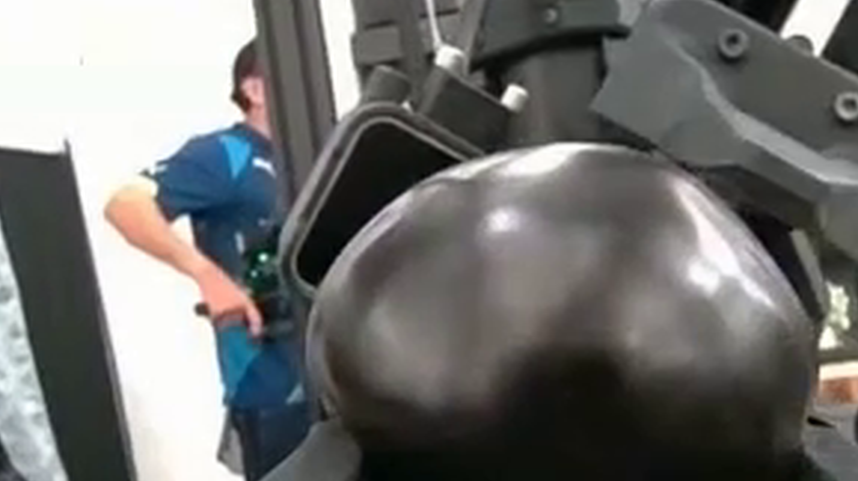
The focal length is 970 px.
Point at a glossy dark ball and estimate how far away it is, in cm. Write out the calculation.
Position in the image: (553, 390)
Endpoints: (366, 471), (805, 314)
Apparent size = sqrt((805 - 366)^2 + (471 - 314)^2) = 466 px
True size: about 4.5 cm
Depth = focal length * true size / apparent size = 970 * 4.5 / 466 = 9.4 cm
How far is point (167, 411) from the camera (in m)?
3.473
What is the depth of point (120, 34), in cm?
336.2
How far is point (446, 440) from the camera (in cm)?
8.8
